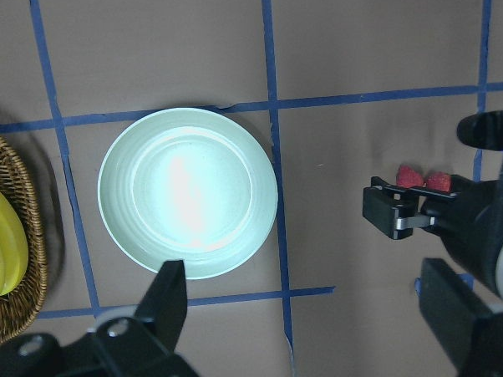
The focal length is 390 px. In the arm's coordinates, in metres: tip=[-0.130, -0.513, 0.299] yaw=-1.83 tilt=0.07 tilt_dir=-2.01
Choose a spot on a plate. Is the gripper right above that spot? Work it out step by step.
Plate: pixel (188, 182)
Where the gripper would land: (273, 153)
Offset right in the image ≈ -0.099 m
Offset up in the image ≈ -0.030 m
Image right, in the arm's axes = (cos(yaw), sin(yaw)) = (cos(-1.83), sin(-1.83)) = (-0.256, -0.967)
Image up, in the arm's axes = (-sin(yaw), cos(yaw)) = (0.967, -0.256)
Move = offset right · image right + offset up · image up = -0.099 · (-0.256, -0.967) + (-0.030) · (0.967, -0.256) = (-0.004, 0.103) m
New position = tip + move = (-0.130, -0.513) + (-0.004, 0.103) = (-0.134, -0.410) m
Distance to move = √((-0.004)² + 0.103²) = 0.103 m
Lined up (within 0.02 m)? 0.103 ≥ 0.02, so no
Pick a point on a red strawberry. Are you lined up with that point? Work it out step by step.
Red strawberry: pixel (409, 178)
Where the gripper would land: (273, 153)
Offset right in the image ≈ 0.153 m
Offset up in the image ≈ -0.029 m
Image right, in the arm's axes = (cos(yaw), sin(yaw)) = (cos(-1.83), sin(-1.83)) = (-0.256, -0.967)
Image up, in the arm's axes = (-sin(yaw), cos(yaw)) = (0.967, -0.256)
Move = offset right · image right + offset up · image up = 0.153 · (-0.256, -0.967) + (-0.029) · (0.967, -0.256) = (-0.067, -0.141) m
New position = tip + move = (-0.130, -0.513) + (-0.067, -0.141) = (-0.197, -0.654) m
Distance to move = √((-0.067)² + (-0.141)²) = 0.156 m
Lined up (within 0.02 m)? 0.156 ≥ 0.02, so no
